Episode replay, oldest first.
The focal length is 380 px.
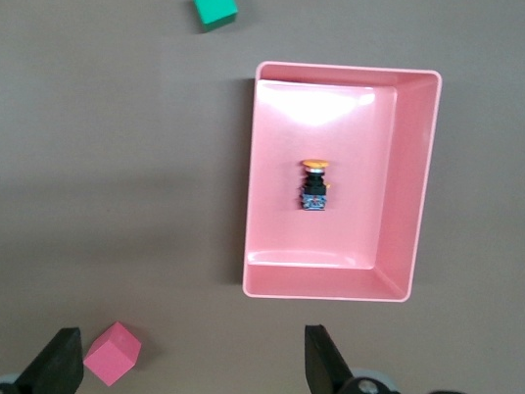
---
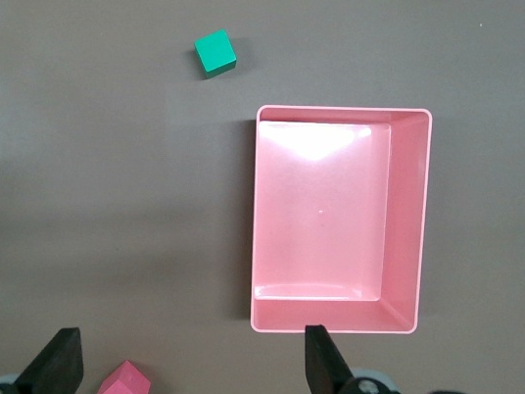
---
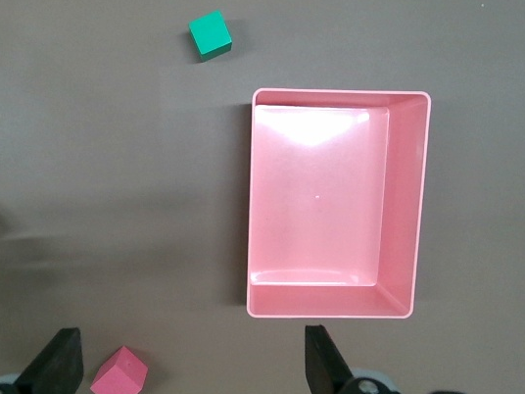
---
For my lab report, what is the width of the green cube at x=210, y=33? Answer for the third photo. Close to 0.052 metres.
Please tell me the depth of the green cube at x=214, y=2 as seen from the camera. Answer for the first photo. The green cube at x=214, y=2 sits about 0.518 metres away.
